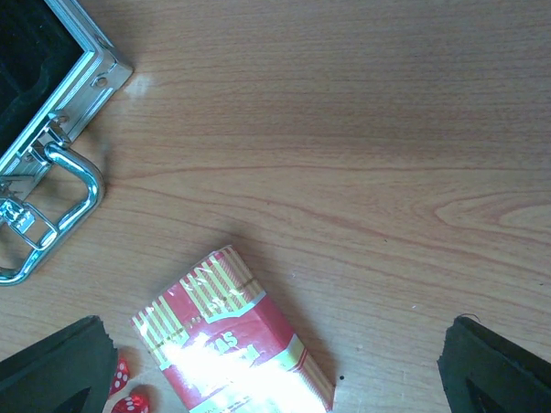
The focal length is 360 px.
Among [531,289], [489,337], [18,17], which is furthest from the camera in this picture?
[18,17]

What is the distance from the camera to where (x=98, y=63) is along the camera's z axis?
17.2 cm

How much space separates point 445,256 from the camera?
0.535 feet

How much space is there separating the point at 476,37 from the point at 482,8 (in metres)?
0.012

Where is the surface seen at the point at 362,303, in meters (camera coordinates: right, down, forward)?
(0.042, 0.047, 0.173)

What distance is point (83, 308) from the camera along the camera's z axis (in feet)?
0.703

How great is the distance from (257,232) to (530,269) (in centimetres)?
12.4

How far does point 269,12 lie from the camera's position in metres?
0.176

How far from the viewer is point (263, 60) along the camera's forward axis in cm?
17.9

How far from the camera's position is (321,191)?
175mm

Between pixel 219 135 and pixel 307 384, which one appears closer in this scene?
pixel 307 384

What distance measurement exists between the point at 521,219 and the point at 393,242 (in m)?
0.054

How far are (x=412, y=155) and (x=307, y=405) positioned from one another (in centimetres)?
12.3

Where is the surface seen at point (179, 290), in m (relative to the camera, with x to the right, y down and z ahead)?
(-0.047, 0.041, 0.174)

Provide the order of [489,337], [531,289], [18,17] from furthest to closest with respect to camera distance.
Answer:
1. [18,17]
2. [531,289]
3. [489,337]

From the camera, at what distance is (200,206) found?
0.628 ft

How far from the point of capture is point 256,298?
0.561 ft

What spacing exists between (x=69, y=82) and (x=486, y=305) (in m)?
0.223

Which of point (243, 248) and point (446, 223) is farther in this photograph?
point (243, 248)

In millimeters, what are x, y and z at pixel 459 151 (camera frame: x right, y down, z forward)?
(81, -25, 159)

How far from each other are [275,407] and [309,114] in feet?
0.459

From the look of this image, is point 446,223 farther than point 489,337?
Yes

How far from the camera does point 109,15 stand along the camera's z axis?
19.9 cm
